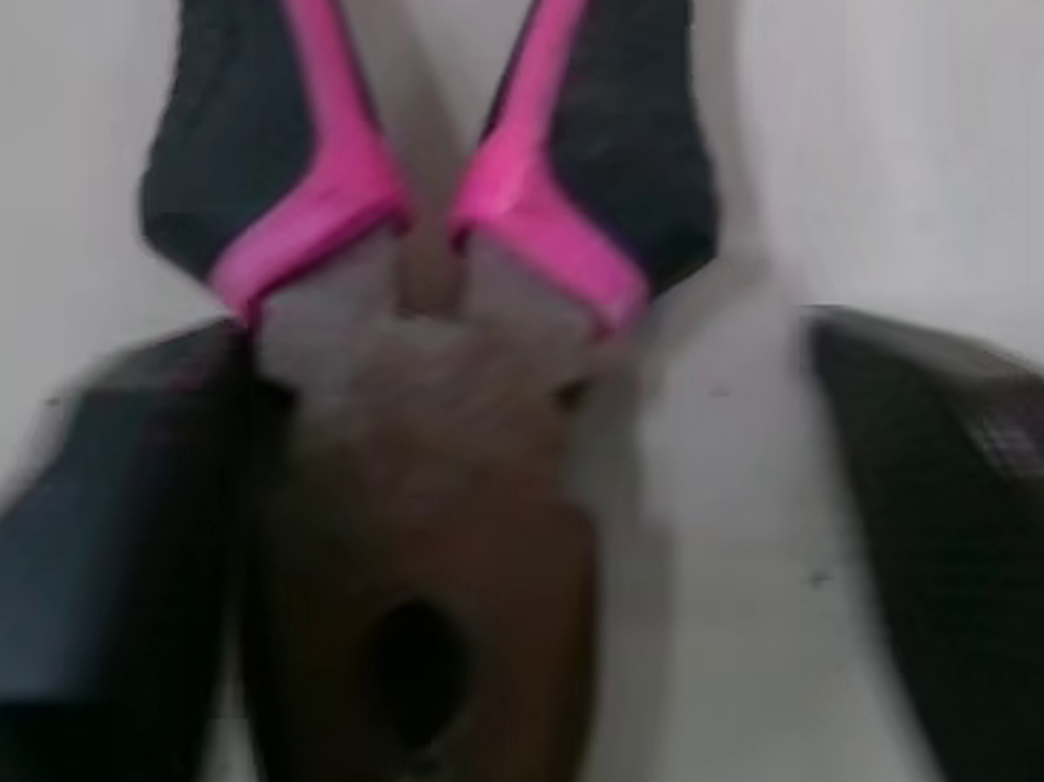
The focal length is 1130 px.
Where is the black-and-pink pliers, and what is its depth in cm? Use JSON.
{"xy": [421, 587], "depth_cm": 8.1}
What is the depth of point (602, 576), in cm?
9.2
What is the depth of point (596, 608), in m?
0.085
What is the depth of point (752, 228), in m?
0.097
